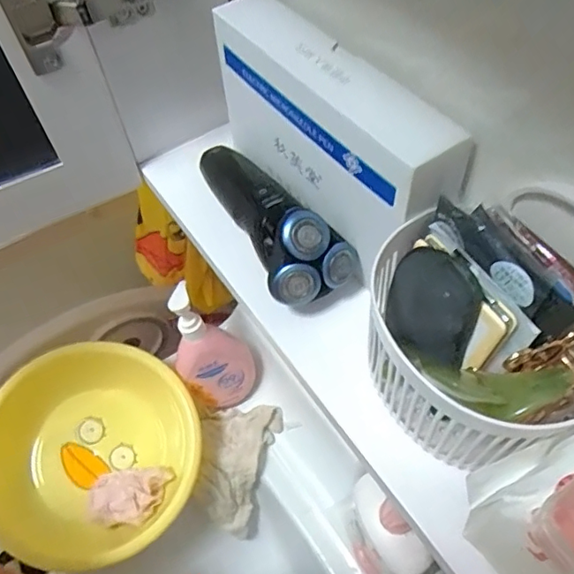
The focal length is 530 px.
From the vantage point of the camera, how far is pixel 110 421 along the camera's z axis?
2.172ft

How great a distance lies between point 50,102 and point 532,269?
307mm

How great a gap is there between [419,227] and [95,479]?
0.514 metres

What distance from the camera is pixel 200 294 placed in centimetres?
77.4

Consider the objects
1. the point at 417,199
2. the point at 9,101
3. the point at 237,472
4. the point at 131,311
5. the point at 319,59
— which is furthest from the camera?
the point at 131,311

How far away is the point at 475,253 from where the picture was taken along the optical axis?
0.251 meters

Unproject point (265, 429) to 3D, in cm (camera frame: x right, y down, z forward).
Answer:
(-2.7, 17.5, 65.3)

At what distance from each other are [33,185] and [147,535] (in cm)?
36.6

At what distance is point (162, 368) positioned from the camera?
594mm

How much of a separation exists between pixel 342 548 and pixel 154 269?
0.442 metres

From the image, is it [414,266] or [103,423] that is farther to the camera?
[103,423]

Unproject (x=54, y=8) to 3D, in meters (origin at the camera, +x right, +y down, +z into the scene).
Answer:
(-0.135, -0.162, 0.305)

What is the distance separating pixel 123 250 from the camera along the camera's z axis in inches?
33.12

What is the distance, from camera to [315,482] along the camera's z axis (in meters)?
0.731

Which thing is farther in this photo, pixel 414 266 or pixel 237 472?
pixel 237 472

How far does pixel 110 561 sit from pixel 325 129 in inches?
18.75

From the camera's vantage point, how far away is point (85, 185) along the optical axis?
41.0 cm

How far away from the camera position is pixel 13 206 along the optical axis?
390 mm

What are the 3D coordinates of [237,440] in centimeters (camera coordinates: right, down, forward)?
(-5.9, 18.4, 64.0)

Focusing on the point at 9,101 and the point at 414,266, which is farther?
the point at 9,101

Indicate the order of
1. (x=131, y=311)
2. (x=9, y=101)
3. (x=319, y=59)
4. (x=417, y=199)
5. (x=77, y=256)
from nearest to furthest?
(x=417, y=199) < (x=319, y=59) < (x=9, y=101) < (x=131, y=311) < (x=77, y=256)

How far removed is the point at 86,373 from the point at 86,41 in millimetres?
370

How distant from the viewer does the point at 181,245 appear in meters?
0.713
